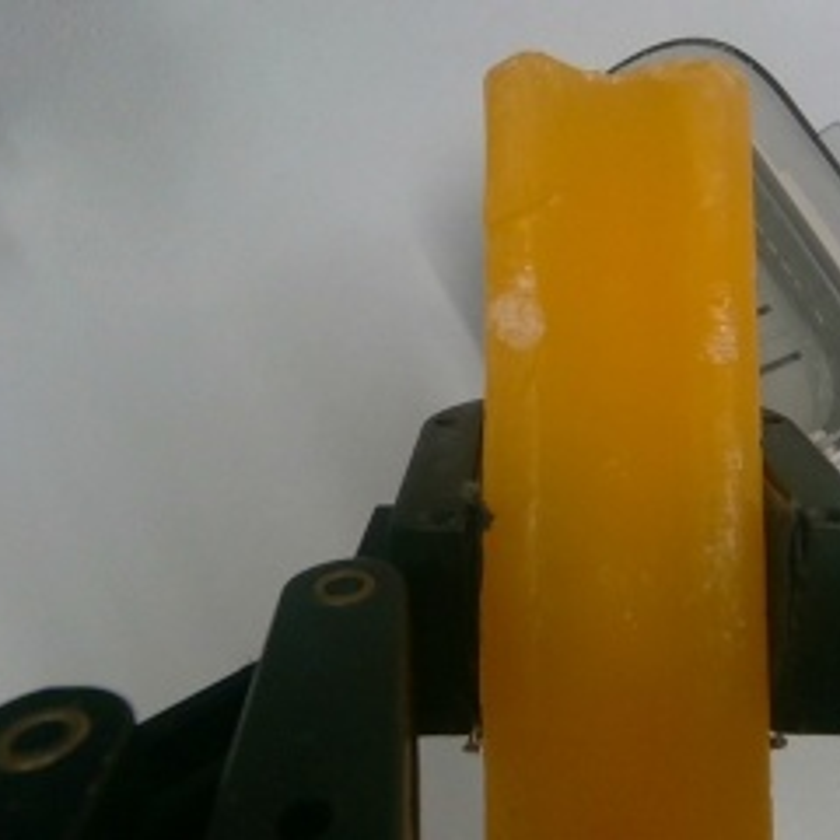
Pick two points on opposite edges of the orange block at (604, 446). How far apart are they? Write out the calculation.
Physical span: about 2.9 cm
Edges: (486, 449), (762, 443)
Span in the image = sqrt((762 - 486)^2 + (449 - 443)^2) = 276 px
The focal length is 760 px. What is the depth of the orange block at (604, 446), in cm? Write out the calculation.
Distance = focal length * physical span / span in the image = 760 * 2.9 / 276 = 8.0 cm
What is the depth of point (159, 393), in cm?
23.7
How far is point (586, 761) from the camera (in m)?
0.076
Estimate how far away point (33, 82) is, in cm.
26.8
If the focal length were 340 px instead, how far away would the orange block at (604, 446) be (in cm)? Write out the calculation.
Distance = focal length * physical span / span in the image = 340 * 2.9 / 276 = 3.6 cm
